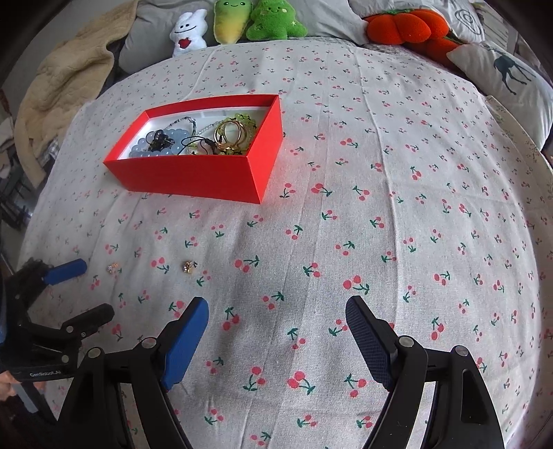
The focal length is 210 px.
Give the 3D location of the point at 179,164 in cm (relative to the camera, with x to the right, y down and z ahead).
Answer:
(-7.9, -6.3, 15.0)

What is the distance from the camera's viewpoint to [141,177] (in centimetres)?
17.6

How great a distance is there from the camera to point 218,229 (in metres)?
0.17

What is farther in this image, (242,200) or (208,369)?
(242,200)

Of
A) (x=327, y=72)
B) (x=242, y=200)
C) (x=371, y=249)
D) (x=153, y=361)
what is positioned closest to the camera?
(x=153, y=361)

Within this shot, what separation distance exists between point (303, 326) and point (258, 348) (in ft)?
0.11

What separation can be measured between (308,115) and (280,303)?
21.0cm

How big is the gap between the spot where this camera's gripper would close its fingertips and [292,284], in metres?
0.02

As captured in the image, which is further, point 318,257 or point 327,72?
point 327,72

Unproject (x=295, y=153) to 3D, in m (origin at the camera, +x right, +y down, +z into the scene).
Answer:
(0.018, -0.091, 0.201)

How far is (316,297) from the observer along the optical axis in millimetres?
139

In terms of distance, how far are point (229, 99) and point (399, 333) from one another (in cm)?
25.3

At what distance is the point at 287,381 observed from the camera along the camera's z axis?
0.11m

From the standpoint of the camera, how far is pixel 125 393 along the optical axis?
0.348ft

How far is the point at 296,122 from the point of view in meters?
0.22

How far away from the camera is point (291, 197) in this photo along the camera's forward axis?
0.18 metres

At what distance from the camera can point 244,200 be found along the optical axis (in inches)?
7.13

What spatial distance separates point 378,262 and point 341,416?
112mm

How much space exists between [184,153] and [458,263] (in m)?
0.27

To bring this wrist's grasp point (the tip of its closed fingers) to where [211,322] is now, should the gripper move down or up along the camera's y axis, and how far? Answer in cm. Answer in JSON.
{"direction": "down", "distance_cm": 2.0}

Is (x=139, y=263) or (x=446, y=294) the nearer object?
(x=446, y=294)

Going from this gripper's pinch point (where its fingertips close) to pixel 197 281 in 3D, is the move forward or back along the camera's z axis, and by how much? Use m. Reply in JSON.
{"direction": "forward", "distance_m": 0.025}

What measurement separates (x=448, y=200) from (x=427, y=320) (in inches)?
4.89

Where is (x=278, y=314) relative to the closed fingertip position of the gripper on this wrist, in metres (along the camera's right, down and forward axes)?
(0.000, 0.011, 0.007)

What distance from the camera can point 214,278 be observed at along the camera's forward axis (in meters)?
0.15

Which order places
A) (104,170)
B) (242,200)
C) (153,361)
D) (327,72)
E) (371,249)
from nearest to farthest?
(153,361) → (371,249) → (242,200) → (104,170) → (327,72)

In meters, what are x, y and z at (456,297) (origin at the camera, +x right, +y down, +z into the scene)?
(0.145, 0.044, 0.123)
